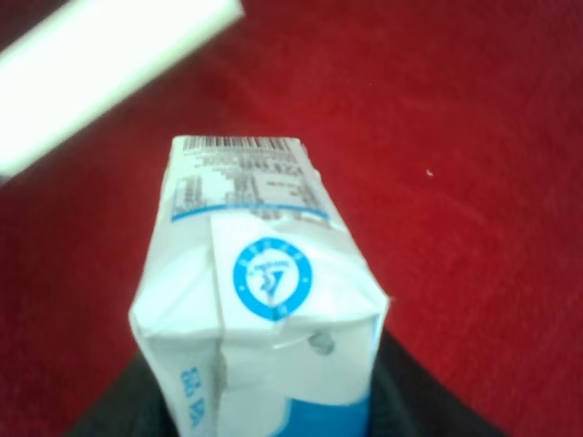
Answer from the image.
Q: what is distance between the point at <455, 96> and the point at <158, 171>
Use inches. Reply in plain English.
A: ~6.8 in
Q: What's the distance to the point at <158, 171> from the camera position, in inches? Reply in plain English.
A: The depth is 12.3 in.
Q: What's the depth of the point at <521, 380> in this frame, in inches? Reply in plain English.
A: The depth is 13.2 in.
Q: From where this photo was taken, how far away is the point at <346, 225>, in inches? Reply in plain English.
A: It's roughly 12.6 in from the lens.
